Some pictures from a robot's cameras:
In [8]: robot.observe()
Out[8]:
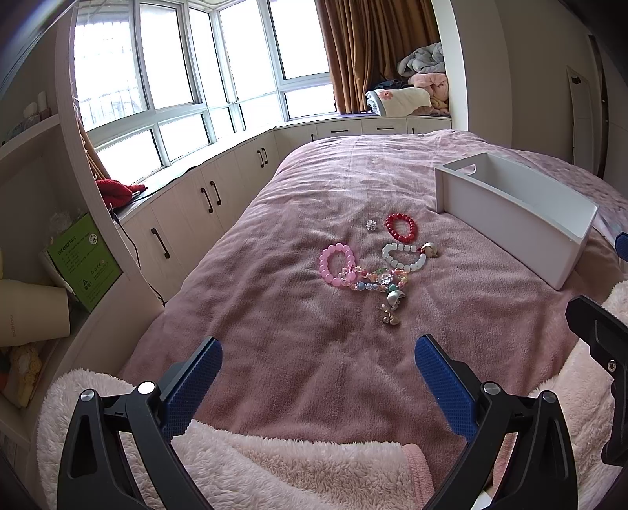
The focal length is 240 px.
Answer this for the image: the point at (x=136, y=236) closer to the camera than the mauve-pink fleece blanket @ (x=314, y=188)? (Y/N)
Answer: N
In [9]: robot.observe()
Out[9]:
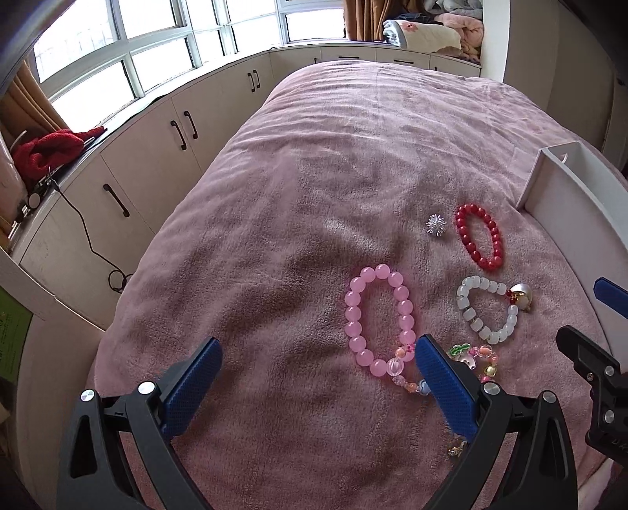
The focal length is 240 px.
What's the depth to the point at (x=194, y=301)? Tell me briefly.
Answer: The point at (x=194, y=301) sits about 7.1 inches away.
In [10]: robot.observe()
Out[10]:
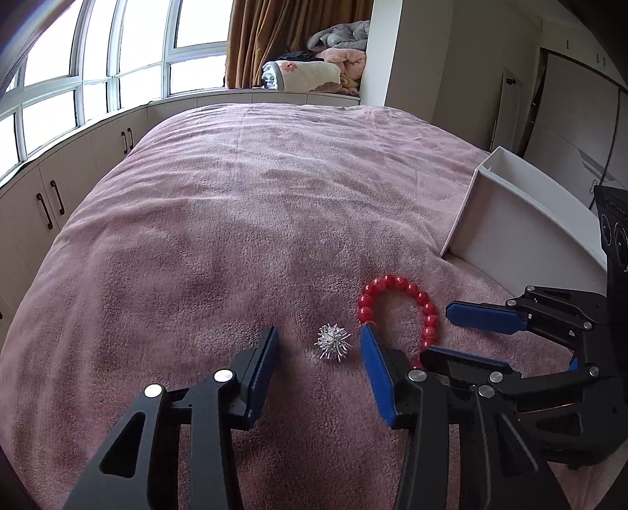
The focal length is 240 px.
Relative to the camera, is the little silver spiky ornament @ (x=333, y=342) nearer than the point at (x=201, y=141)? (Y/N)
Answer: Y
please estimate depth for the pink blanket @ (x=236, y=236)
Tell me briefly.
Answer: I'd estimate 6.5 inches.
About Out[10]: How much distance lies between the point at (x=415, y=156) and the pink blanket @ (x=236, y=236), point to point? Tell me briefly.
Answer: Around 15.0 inches, point to point.
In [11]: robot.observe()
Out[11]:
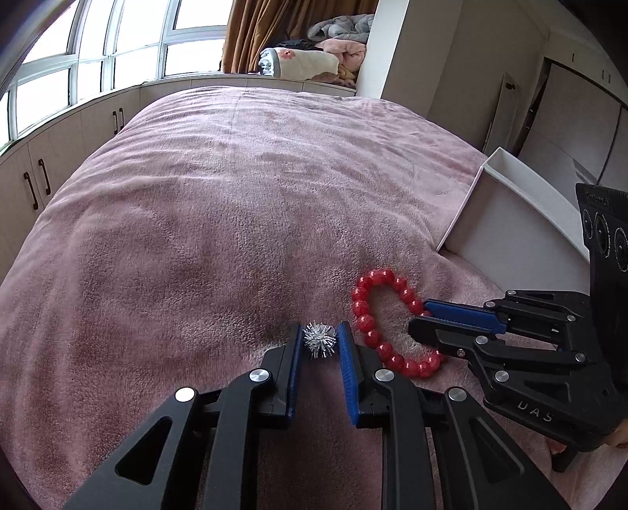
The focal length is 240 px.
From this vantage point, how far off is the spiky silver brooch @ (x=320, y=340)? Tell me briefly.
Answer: 4.4 inches from the camera.
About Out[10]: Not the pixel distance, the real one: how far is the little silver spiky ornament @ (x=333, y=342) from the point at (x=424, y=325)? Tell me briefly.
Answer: Straight line: 2.6 inches.
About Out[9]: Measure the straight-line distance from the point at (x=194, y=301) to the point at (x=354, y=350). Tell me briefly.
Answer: roughly 5.3 inches
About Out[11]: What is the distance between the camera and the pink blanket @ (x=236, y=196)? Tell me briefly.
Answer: 6.5 inches or so.
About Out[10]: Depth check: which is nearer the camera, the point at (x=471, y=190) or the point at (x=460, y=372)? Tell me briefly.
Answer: The point at (x=460, y=372), it seems.
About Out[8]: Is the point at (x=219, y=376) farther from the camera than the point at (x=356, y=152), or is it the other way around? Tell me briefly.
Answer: The farther one is the point at (x=356, y=152).
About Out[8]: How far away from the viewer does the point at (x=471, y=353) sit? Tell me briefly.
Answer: 8.0 inches, roughly.
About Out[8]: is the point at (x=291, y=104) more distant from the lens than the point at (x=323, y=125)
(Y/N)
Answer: Y
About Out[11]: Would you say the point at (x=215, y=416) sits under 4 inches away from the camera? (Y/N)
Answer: Y
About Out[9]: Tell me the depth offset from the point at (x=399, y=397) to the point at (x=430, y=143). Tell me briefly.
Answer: Around 5.3 inches, I think.
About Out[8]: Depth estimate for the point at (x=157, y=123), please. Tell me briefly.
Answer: I'd estimate 46.6 inches.
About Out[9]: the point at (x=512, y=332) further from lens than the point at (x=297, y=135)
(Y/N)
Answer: N
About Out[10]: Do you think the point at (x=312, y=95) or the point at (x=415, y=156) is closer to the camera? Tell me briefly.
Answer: The point at (x=415, y=156) is closer to the camera.
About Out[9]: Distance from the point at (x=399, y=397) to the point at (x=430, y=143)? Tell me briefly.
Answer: Roughly 12.3 inches.
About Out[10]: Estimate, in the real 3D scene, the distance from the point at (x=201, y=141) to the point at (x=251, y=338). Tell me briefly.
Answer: Straight line: 13.5 inches.
